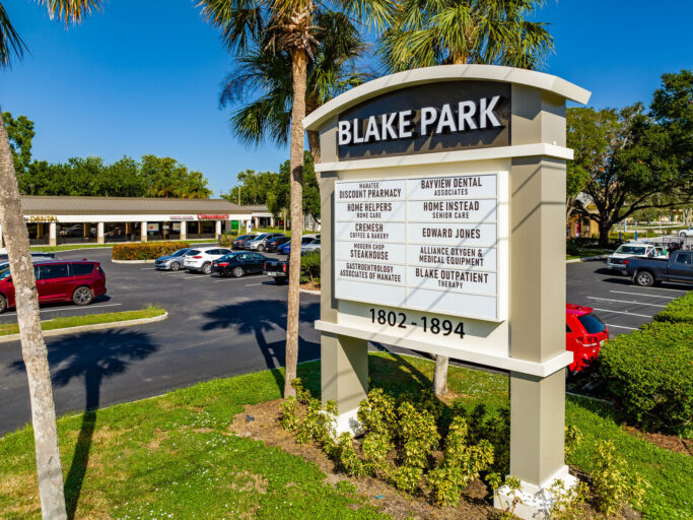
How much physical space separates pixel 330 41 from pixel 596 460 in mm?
9141

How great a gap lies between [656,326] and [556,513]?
252 inches

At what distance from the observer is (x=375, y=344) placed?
1483 cm

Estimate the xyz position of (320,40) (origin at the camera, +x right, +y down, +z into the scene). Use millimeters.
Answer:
(-570, -4708, 11012)

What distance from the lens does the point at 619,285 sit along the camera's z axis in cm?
2591

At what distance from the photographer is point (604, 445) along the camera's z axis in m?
6.02

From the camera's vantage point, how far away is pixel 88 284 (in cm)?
1986

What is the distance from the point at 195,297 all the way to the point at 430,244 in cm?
1734

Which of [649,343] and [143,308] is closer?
[649,343]

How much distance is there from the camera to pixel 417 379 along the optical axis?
36.4 ft

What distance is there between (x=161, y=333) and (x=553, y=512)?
12457 millimetres

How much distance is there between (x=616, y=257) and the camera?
3033 centimetres

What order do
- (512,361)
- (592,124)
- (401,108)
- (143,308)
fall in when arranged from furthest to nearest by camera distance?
(592,124), (143,308), (401,108), (512,361)

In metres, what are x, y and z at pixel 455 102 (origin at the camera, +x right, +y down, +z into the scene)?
(1.36, -1.98, 6.48)

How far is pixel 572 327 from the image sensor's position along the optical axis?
36.1 ft

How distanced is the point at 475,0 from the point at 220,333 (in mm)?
11015

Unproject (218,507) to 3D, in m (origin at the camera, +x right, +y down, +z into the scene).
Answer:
(-1.47, 2.84, 5.88)

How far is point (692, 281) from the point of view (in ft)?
79.4

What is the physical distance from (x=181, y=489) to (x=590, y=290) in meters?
22.4

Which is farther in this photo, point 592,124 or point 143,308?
point 592,124

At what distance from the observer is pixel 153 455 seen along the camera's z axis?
719 centimetres

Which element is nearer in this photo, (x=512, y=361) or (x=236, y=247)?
(x=512, y=361)

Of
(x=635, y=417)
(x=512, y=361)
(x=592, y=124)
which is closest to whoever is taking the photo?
(x=512, y=361)
